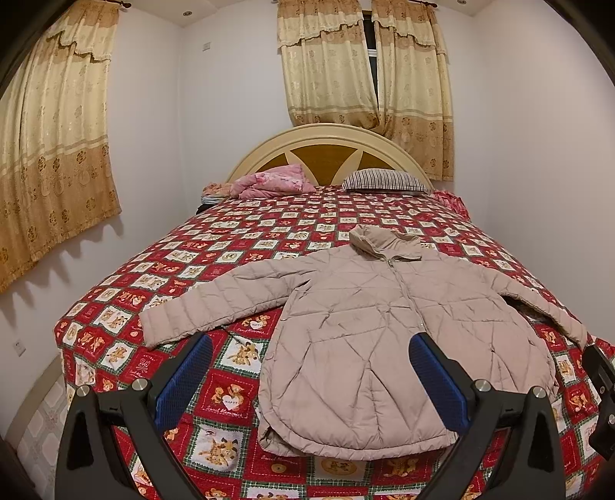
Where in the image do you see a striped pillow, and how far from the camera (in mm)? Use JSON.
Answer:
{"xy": [384, 181], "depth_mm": 1521}

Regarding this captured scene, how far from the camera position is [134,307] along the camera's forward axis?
478mm

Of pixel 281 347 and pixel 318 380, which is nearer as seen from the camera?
pixel 318 380

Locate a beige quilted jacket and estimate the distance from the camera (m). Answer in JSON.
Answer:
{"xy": [369, 339], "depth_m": 0.357}

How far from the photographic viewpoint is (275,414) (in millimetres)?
249

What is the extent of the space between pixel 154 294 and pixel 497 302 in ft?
2.66

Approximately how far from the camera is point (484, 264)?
61.0 cm

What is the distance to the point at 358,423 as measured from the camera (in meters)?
0.23

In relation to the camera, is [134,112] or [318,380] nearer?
[318,380]

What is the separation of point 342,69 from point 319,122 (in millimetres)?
538

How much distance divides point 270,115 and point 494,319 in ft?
6.79

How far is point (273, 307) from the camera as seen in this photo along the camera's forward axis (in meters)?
0.48

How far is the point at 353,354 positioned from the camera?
337 millimetres

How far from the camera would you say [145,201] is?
1560 mm

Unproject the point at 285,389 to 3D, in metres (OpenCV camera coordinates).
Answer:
(-0.033, 0.165, 0.285)

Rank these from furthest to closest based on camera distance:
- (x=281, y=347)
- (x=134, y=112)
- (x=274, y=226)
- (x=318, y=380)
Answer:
(x=134, y=112)
(x=274, y=226)
(x=281, y=347)
(x=318, y=380)

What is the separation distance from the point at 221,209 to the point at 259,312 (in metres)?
1.08

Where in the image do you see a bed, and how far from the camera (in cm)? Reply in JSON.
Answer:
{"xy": [127, 304], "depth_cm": 48.7}

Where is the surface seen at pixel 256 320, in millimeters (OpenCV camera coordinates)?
(-107, 109, 458)

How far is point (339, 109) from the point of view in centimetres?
163.6

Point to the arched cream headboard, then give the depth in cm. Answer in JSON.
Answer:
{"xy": [327, 135], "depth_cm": 170.8}
